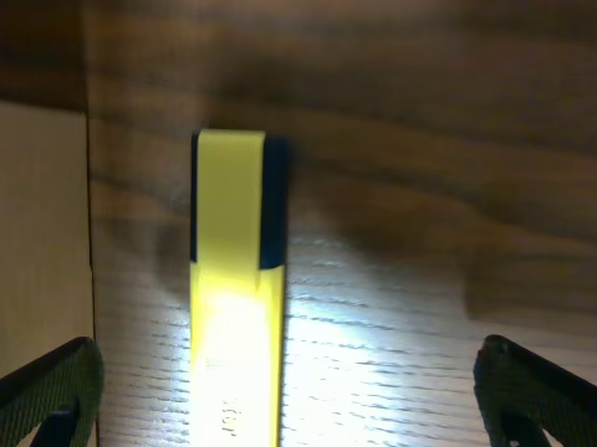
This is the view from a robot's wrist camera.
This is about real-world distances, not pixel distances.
**Question:** How far apart, point to point, are the point at x=254, y=26 and the point at x=368, y=370?
**Answer:** Close to 3.9 inches.

**Question:** Check: the point at x=254, y=26 nearer than 2 inches to camera?
**Answer:** No.

**Question:** Which one is closer to the lens, the point at x=228, y=240 or the point at x=183, y=322, in this image?
**Answer:** The point at x=228, y=240.

**Question:** Straight-line distance, the point at x=280, y=316 to the point at x=93, y=158?
**Answer:** Best guess: 2.8 inches.

**Question:** Given 6.9 inches, is the point at x=31, y=210 nearer the camera than that?
**Answer:** Yes.

**Question:** In this picture, how far from the camera is the point at x=280, y=316?
**Answer:** That's 4.4 inches.

**Question:** Tell me how far into the scene the point at x=93, y=158 sits, measured from the camera.
**Answer:** 4.5 inches, roughly.

**Question:** Compute the depth of the point at x=368, y=370 in camera coordinates.
**Answer:** I'd say 4.6 inches.

